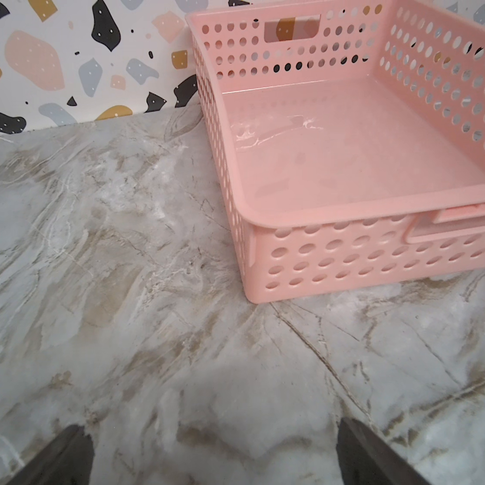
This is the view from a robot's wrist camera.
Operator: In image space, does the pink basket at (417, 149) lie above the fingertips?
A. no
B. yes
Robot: B. yes
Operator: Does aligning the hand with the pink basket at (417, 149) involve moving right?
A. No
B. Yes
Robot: B. Yes
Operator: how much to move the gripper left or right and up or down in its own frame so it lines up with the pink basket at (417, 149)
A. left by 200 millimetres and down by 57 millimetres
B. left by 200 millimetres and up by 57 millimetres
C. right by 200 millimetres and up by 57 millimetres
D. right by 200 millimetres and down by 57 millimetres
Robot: C. right by 200 millimetres and up by 57 millimetres
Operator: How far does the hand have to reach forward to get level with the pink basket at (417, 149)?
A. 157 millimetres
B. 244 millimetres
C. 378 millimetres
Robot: B. 244 millimetres
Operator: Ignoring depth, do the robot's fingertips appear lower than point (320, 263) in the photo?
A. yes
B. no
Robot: A. yes
